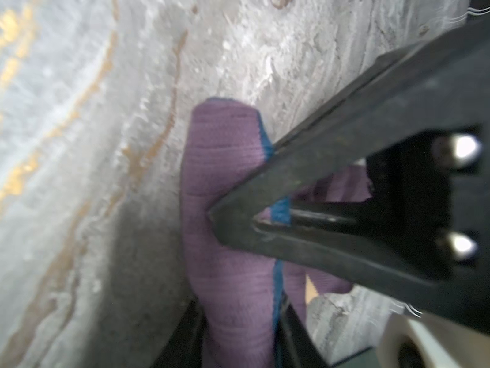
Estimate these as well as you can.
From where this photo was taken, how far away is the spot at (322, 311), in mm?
189
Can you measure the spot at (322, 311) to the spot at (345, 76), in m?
0.185
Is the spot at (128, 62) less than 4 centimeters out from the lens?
No
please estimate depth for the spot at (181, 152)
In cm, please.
8.0
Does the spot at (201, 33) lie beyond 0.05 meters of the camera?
Yes
